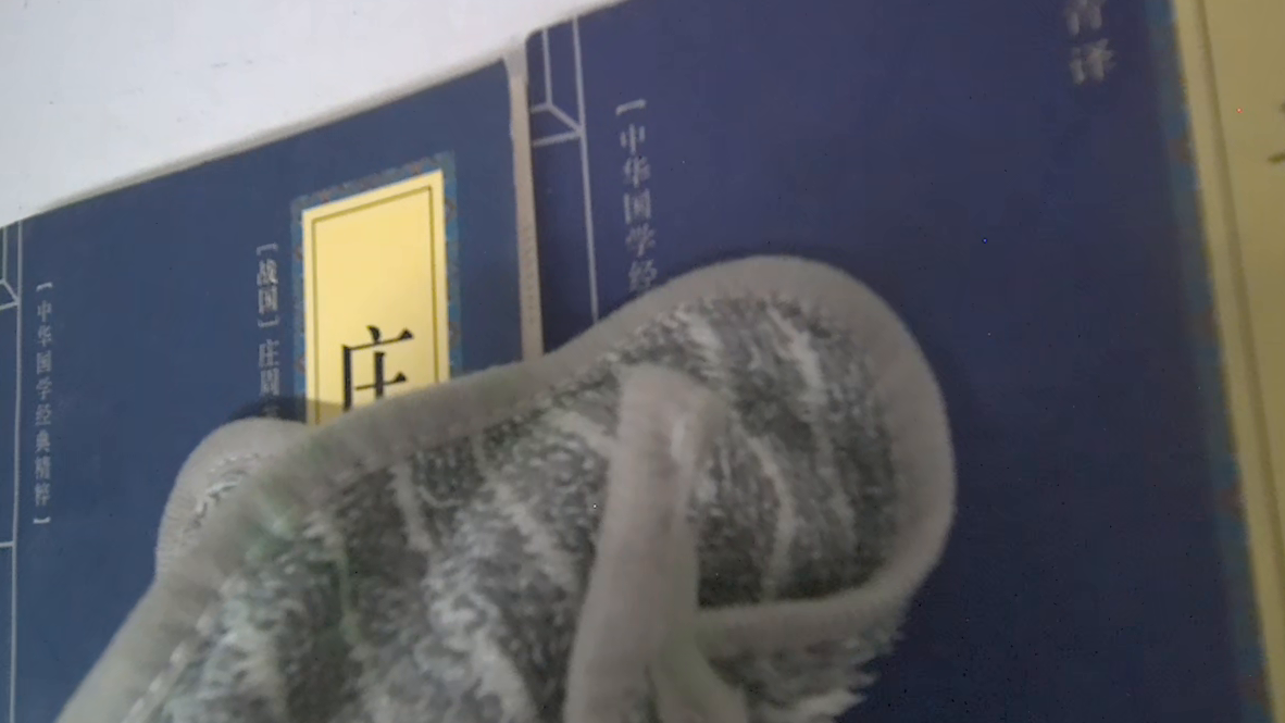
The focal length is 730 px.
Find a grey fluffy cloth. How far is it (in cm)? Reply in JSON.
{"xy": [461, 699], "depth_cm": 7.6}
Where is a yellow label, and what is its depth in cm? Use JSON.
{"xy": [374, 237], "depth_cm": 13.5}
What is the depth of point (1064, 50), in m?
0.09
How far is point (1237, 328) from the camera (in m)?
0.08
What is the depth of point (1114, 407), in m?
0.09
